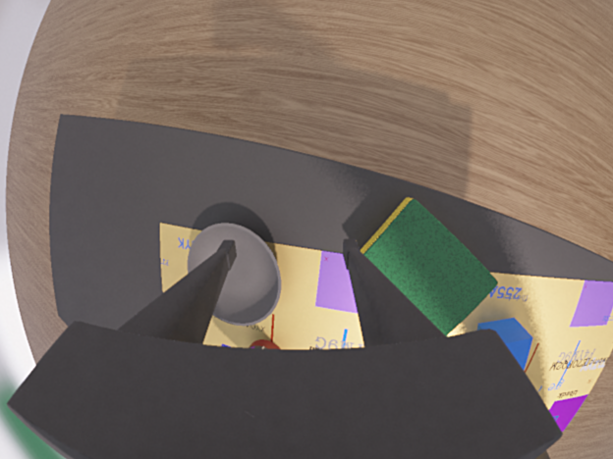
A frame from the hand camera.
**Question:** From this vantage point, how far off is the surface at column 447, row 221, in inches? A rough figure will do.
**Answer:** 9 in

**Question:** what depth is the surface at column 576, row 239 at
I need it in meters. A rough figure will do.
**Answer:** 0.78 m

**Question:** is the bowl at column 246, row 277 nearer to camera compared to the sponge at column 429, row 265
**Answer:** No

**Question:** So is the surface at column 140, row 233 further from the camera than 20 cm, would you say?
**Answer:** Yes

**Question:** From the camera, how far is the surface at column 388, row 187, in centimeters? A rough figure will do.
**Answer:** 25 cm

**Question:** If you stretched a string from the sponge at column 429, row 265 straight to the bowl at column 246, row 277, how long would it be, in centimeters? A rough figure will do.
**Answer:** 19 cm

